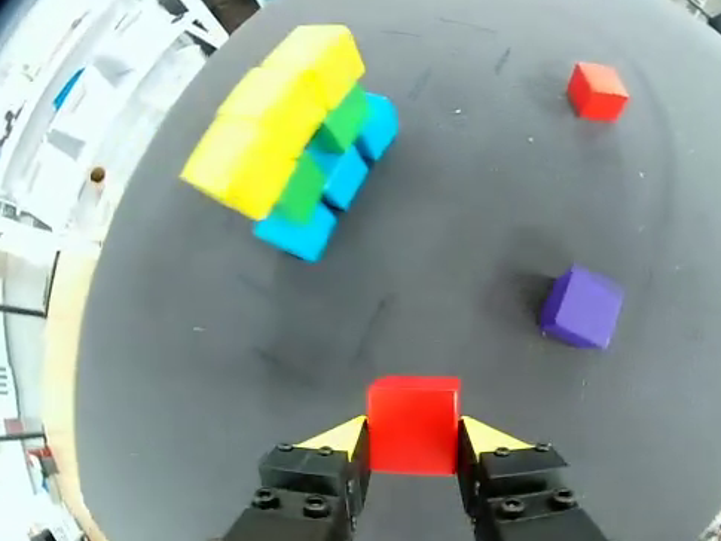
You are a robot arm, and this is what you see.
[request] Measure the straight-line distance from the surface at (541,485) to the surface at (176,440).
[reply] 26.5 cm
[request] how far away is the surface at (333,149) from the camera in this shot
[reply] 16.0 cm
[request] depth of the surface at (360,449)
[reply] 8.5 cm
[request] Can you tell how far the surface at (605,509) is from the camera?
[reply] 10.3 cm
